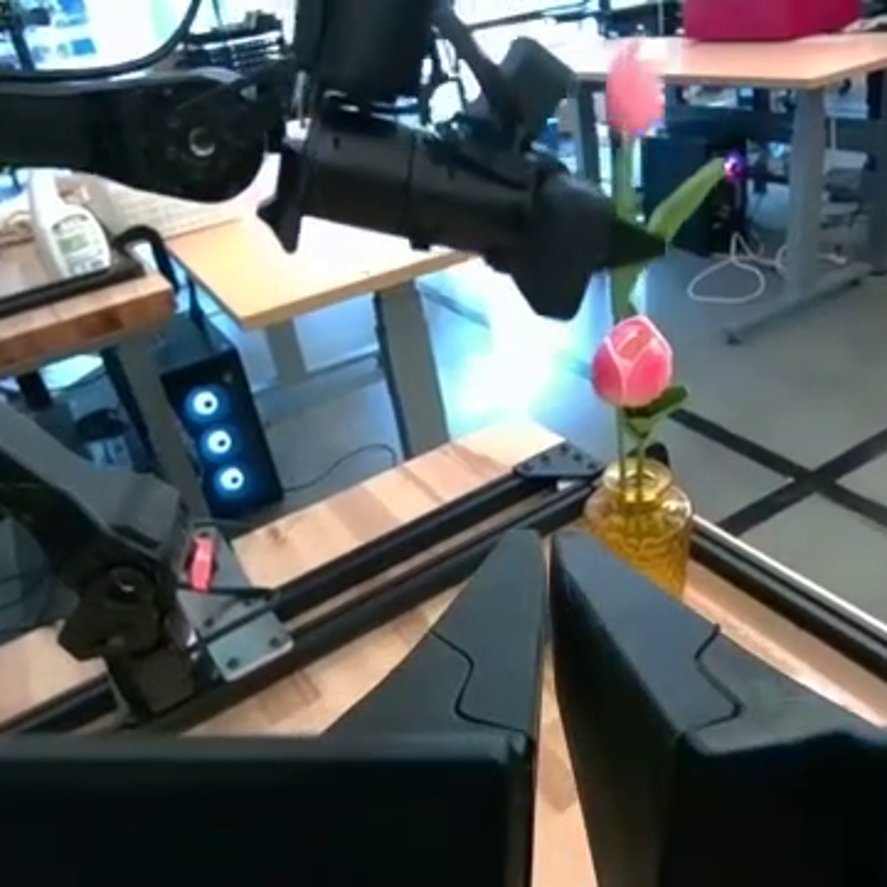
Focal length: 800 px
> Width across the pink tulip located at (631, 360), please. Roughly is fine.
about 3 cm
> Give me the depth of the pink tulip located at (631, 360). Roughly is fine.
about 33 cm
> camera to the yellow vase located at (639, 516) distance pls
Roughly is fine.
about 53 cm
